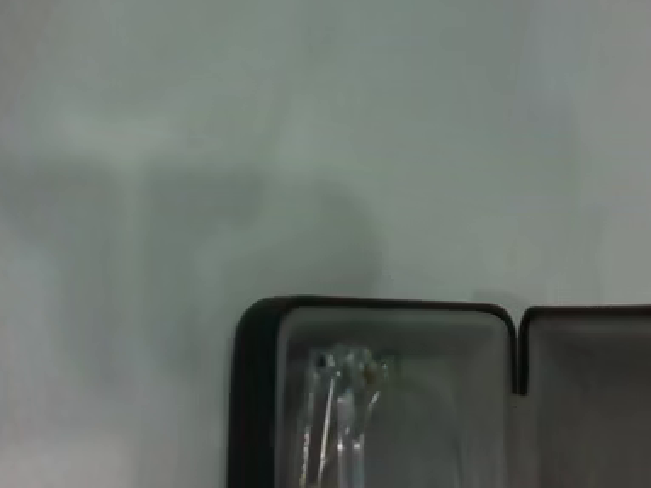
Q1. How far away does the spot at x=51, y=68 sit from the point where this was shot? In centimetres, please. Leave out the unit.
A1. 16.8

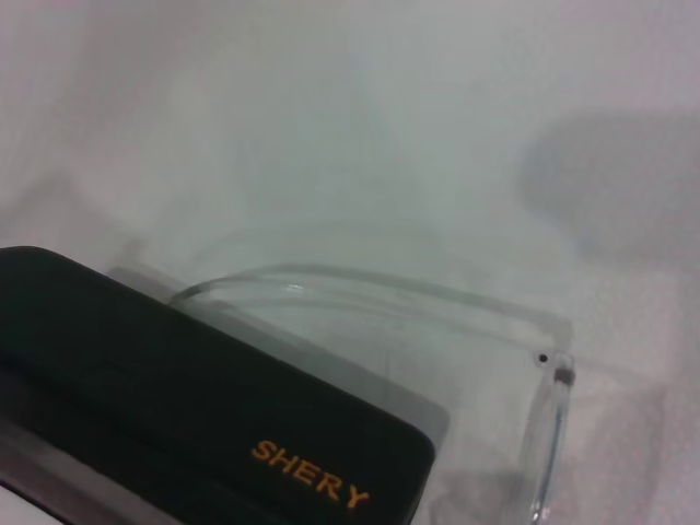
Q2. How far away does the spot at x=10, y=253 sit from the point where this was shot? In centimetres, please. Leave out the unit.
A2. 21.7

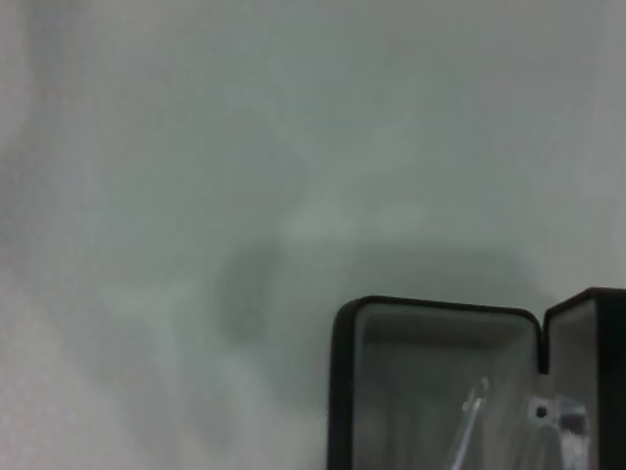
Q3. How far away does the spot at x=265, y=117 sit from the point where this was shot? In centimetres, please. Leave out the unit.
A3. 24.1

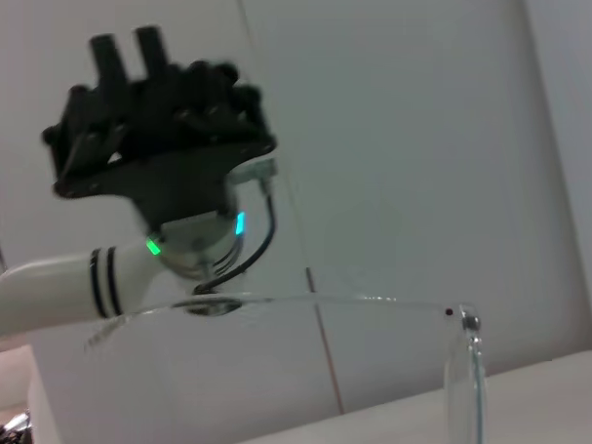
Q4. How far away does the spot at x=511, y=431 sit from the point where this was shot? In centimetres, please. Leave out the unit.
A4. 65.7

